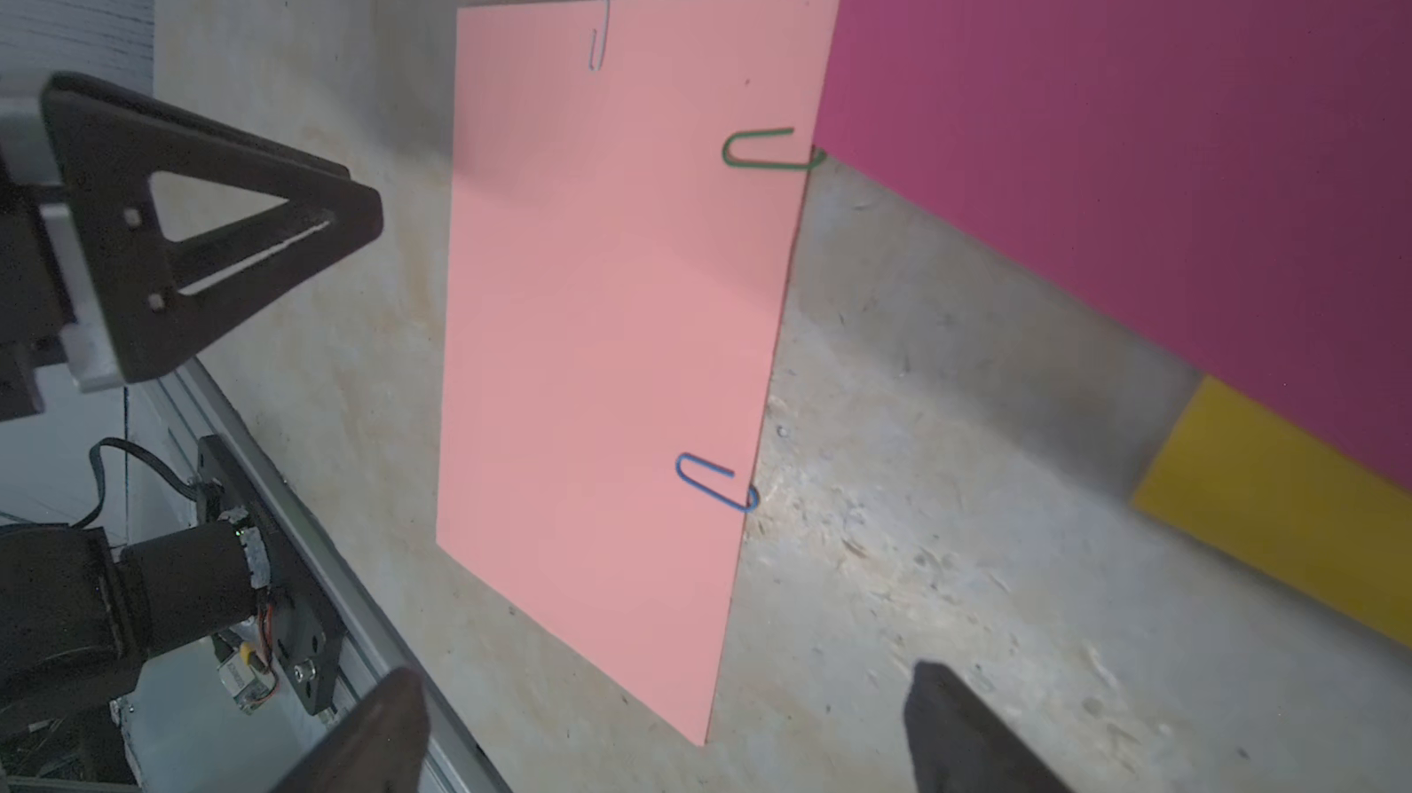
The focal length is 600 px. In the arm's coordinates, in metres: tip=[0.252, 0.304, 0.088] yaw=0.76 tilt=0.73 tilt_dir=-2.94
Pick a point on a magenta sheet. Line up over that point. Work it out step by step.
Magenta sheet: pixel (1180, 58)
Spot straight below the gripper: (852, 523)
Gap right in the picture: about 0.058 m
Gap up in the picture: about 0.097 m
Picture right, in the arm's axes = (cos(yaw), sin(yaw)) = (cos(0.76), sin(0.76)) = (0.725, 0.689)
Picture up, in the arm's axes = (-sin(yaw), cos(yaw)) = (-0.689, 0.725)
Move = gap right * picture right + gap up * picture up = 0.058 * (0.725, 0.689) + 0.097 * (-0.689, 0.725) = (-0.025, 0.110) m
Target = tip + move = (0.252, 0.304) + (-0.025, 0.110) = (0.227, 0.414) m
Distance to move = sqrt((-0.025)^2 + 0.110^2) = 0.113 m
Lined up before the move (within 0.02 m)? 0.113 >= 0.02, so no
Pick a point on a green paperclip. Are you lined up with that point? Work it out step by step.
Green paperclip: pixel (766, 133)
Spot straight below the gripper: (852, 523)
Gap right in the picture: about -0.025 m
Gap up in the picture: about 0.094 m
Picture right, in the arm's axes = (cos(yaw), sin(yaw)) = (cos(0.76), sin(0.76)) = (0.725, 0.689)
Picture up, in the arm's axes = (-sin(yaw), cos(yaw)) = (-0.689, 0.725)
Move = gap right * picture right + gap up * picture up = -0.025 * (0.725, 0.689) + 0.094 * (-0.689, 0.725) = (-0.083, 0.051) m
Target = tip + move = (0.252, 0.304) + (-0.083, 0.051) = (0.169, 0.355) m
Distance to move = sqrt((-0.083)^2 + 0.051^2) = 0.097 m
Lined up (within 0.02 m)? 0.097 >= 0.02, so no
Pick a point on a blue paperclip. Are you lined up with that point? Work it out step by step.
Blue paperclip: pixel (701, 462)
Spot straight below the gripper: (852, 523)
Gap right in the picture: about -0.046 m
Gap up in the picture: about 0.007 m
Picture right, in the arm's axes = (cos(yaw), sin(yaw)) = (cos(0.76), sin(0.76)) = (0.725, 0.689)
Picture up, in the arm's axes = (-sin(yaw), cos(yaw)) = (-0.689, 0.725)
Move = gap right * picture right + gap up * picture up = -0.046 * (0.725, 0.689) + 0.007 * (-0.689, 0.725) = (-0.038, -0.027) m
Target = tip + move = (0.252, 0.304) + (-0.038, -0.027) = (0.214, 0.277) m
Distance to move = sqrt((-0.038)^2 + (-0.027)^2) = 0.047 m
Lined up (within 0.02 m)? 0.047 >= 0.02, so no
